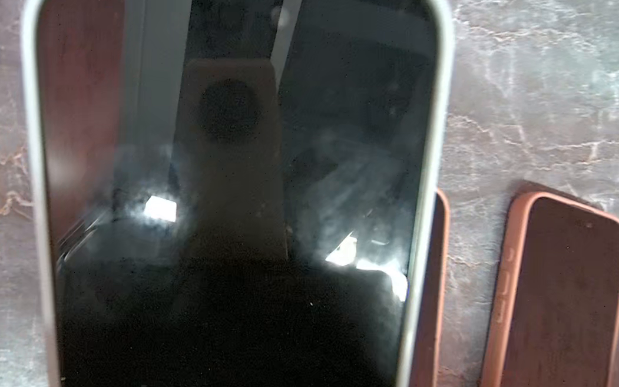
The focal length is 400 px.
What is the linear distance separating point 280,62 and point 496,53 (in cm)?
21.6

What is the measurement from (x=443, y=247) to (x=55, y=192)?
19.4 centimetres

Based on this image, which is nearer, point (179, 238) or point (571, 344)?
point (179, 238)

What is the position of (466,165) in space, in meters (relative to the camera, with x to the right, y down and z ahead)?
(0.081, -0.014, 0.241)

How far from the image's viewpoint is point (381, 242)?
0.09m

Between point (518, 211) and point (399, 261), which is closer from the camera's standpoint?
point (399, 261)

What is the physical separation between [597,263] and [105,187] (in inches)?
10.88

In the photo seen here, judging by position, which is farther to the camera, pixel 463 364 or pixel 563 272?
pixel 563 272

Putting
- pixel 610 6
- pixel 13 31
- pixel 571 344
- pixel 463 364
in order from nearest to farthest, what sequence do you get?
pixel 13 31 → pixel 463 364 → pixel 571 344 → pixel 610 6

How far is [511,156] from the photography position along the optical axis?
0.26 m

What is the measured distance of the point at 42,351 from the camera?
141mm

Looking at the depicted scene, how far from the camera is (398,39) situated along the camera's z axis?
3.09 inches

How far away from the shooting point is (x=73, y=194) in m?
0.07

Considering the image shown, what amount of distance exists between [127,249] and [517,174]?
236 millimetres

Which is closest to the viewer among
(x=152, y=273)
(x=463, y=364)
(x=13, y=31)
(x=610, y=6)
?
(x=152, y=273)

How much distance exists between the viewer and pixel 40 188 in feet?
0.22

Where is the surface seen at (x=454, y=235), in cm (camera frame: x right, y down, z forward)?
(7.4, 2.2, 23.4)

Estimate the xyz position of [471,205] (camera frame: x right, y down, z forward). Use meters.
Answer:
(0.084, 0.007, 0.240)

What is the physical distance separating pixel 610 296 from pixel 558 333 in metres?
0.04

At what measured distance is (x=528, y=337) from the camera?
0.788 ft

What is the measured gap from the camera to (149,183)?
0.241 ft

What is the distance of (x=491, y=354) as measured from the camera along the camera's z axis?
0.766 ft

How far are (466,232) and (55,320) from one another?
0.21m
